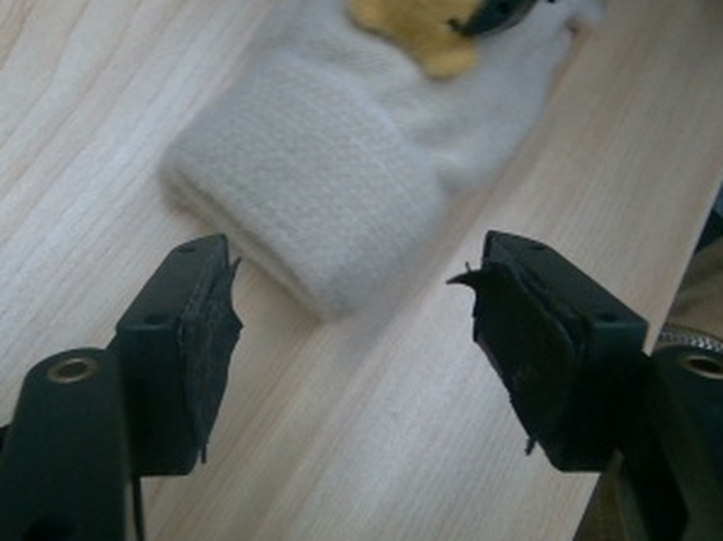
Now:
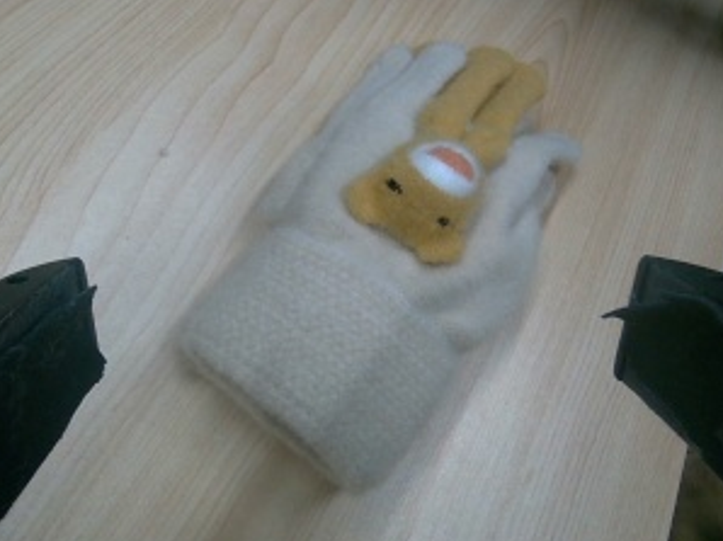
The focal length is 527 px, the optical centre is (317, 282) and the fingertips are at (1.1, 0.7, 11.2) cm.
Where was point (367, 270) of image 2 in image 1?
[359, 94]
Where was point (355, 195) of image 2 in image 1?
out of view
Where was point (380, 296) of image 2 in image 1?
[371, 123]
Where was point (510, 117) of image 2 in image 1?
out of view
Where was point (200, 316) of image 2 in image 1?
[186, 135]
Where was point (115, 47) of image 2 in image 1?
out of view
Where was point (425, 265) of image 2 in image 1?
[428, 82]
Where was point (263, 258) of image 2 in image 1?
[252, 78]
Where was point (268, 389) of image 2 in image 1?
[249, 208]
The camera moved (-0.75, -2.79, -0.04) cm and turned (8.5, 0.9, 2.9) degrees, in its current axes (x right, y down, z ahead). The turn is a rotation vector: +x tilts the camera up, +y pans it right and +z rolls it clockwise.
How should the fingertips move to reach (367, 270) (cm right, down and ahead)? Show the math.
In image 1: (359, 94)
Lens distortion: small
With the camera's turn undone = (359, 94) rotated by (-8.5, -0.9, -2.9) degrees = (342, 177)
Disparity in y = 177 - 270 = -93 px
Pixels from centre = 177 - 282 = -105 px
Depth = (focal length * move down - pixels from centre * move ahead) / disparity = (527 * (-2.79) - (-105) * (-0.04)) / (-93) = (-1470.33 - 4.2) / (-93) = -1474.53 / (-93) = 15.9 cm
Right of the camera = (x - centre x) * depth / focal length = (367 - 317) * 15.9 / 527 = 1.5 cm
Down from the camera = (y - centre y) * depth / focal length = (270 - 282) * 15.9 / 527 = -0.4 cm
From the fingertips = (right, down, depth) - fingertips = (1.5, -0.4, 15.9) - (1.1, 0.7, 11.2) = (0.4, -1.1, 4.7) cm
Between the fingers? no
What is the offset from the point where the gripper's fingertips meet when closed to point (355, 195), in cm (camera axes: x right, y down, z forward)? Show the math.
In image 1: out of view, so can't triangulate
Estimated depth: about 16.5 cm
Right of the camera = (x - centre x) * depth / focal length = (355 - 317) * 16.5 / 527 = 1.2 cm
Down from the camera = (y - centre y) * depth / focal length = (195 - 282) * 16.5 / 527 = -2.7 cm
From the fingertips = (right, down, depth) - fingertips = (1.2, -2.7, 16.5) - (1.1, 0.7, 11.2) = (0.1, -3.4, 5.3) cm
Between the fingers? no
